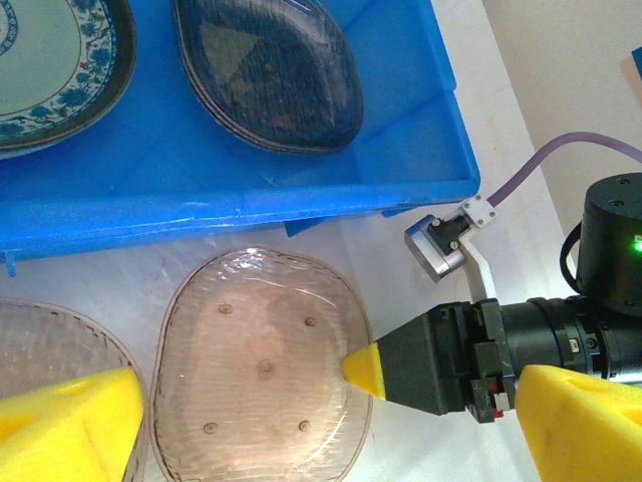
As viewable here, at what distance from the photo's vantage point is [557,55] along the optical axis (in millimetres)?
604

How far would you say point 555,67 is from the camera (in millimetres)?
608

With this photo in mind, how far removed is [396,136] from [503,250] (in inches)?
9.22

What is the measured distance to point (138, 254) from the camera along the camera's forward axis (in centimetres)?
21.6

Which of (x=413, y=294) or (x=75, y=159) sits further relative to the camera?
(x=413, y=294)

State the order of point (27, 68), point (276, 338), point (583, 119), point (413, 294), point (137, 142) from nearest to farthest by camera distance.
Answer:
point (27, 68)
point (137, 142)
point (276, 338)
point (413, 294)
point (583, 119)

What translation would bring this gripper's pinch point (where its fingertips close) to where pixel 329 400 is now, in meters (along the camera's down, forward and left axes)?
(0.073, 0.172, -0.004)

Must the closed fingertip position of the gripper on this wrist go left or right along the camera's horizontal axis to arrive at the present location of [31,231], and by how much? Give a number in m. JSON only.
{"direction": "left", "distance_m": 0.083}

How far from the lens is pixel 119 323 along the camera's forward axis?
20.2 centimetres

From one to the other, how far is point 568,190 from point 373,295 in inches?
18.96

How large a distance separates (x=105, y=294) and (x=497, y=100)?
0.533 metres

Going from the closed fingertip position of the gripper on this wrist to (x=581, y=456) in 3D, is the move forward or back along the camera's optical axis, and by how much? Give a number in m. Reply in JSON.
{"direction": "back", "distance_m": 0.021}

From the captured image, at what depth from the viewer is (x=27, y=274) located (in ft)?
0.602

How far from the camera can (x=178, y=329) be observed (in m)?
0.218

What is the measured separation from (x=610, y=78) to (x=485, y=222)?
1.609 ft

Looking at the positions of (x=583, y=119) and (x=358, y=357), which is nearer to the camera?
(x=358, y=357)

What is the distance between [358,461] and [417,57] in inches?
11.17

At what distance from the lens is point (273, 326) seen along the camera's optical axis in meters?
0.254

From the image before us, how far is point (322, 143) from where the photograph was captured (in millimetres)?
277

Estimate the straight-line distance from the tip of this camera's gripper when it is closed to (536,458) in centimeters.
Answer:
4.9

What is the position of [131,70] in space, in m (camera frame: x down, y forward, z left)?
(-0.089, 0.204, 0.099)

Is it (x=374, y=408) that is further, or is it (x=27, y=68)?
(x=374, y=408)

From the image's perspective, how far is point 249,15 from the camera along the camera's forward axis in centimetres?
28.1

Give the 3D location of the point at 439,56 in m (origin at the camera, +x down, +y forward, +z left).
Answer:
(-0.127, 0.270, -0.082)

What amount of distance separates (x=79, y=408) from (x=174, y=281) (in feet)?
0.510

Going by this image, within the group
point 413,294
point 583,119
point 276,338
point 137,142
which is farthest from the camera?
point 583,119

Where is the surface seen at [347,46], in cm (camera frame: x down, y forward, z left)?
(-15.3, 31.1, -2.1)
